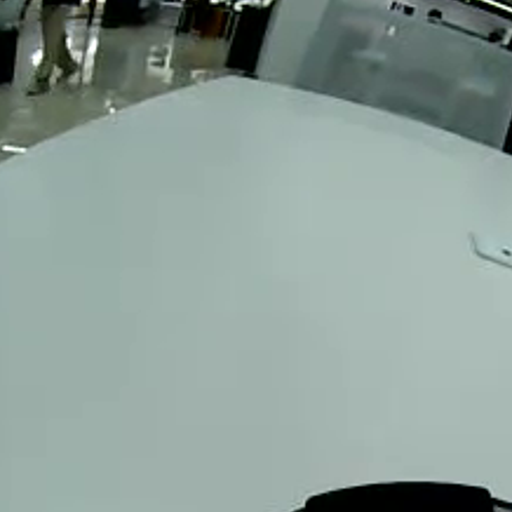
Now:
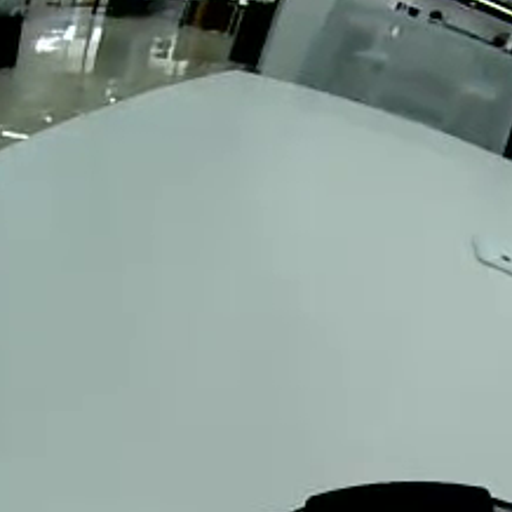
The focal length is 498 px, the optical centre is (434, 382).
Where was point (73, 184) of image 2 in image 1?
[71, 195]
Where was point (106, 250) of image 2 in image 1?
[105, 259]
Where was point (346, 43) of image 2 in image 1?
[342, 44]
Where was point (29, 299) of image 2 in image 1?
[29, 311]
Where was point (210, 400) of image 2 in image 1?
[209, 404]
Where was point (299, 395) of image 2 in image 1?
[298, 396]
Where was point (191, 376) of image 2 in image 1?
[190, 381]
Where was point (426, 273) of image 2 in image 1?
[425, 271]
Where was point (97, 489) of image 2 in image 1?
[99, 495]
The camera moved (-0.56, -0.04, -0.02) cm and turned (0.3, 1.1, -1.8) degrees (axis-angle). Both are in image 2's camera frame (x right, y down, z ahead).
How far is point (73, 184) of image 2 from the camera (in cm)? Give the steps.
Match in image 1: (71, 195)
Lens distortion: too large to triangulate
Depth ≈ 27.3 cm
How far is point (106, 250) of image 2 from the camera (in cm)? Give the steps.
Match in image 1: (105, 259)
Lens distortion: too large to triangulate
Depth ≈ 23.7 cm
